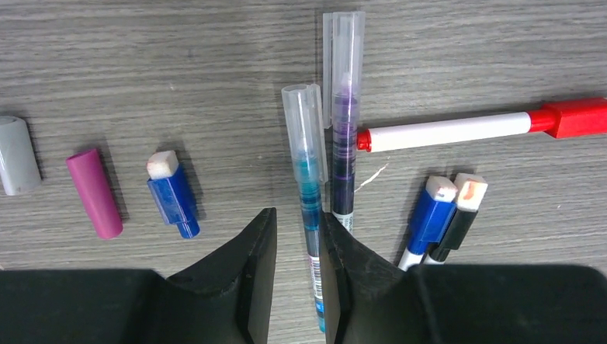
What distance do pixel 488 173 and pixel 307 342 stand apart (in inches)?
5.68

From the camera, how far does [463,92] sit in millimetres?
139

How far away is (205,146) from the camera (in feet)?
0.469

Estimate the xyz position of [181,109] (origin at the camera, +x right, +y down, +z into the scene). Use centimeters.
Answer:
(-4.9, -2.5, 13.5)

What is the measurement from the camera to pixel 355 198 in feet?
0.527

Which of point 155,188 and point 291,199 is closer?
point 155,188

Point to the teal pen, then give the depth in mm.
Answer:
[312, 210], 151 mm

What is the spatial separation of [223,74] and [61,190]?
0.303 ft

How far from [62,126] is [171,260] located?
7.9cm

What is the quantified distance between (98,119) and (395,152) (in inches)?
4.95

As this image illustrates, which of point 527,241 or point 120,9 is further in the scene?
point 527,241

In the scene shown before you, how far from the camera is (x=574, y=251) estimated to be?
0.185 metres

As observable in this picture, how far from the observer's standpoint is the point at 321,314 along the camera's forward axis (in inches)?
7.24

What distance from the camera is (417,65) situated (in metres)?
0.133

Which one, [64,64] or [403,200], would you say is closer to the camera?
[64,64]

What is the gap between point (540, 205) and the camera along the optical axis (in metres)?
0.169

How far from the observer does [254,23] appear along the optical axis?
0.401 ft

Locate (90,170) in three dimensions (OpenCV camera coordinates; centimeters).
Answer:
(-8.7, -0.1, 13.5)
